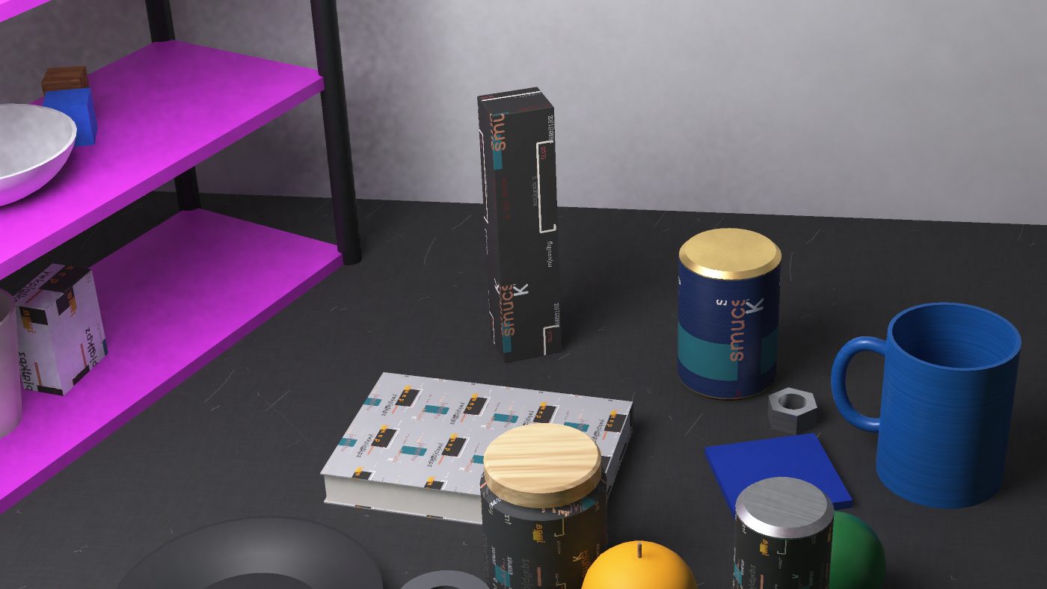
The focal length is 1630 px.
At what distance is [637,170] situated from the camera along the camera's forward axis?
1.507 meters

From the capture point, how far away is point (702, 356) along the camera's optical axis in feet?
3.907

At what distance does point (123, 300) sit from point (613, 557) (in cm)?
57.0

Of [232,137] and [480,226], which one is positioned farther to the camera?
[480,226]

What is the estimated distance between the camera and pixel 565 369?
49.31 inches

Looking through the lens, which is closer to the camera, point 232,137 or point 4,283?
point 232,137

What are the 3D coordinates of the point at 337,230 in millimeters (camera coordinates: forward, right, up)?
(1396, -159, 55)

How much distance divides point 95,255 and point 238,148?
19.1 centimetres

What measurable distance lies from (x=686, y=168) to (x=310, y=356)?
418 millimetres

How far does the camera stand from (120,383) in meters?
1.240

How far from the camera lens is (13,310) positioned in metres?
1.155

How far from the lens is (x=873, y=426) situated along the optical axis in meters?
1.124

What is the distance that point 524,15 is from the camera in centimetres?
144.8

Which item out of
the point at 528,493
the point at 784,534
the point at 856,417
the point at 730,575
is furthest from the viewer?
the point at 856,417

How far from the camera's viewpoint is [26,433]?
118.6 cm

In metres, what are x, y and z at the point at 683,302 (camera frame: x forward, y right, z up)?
(1.187, 0.117, -0.006)

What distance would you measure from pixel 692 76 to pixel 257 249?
16.32 inches
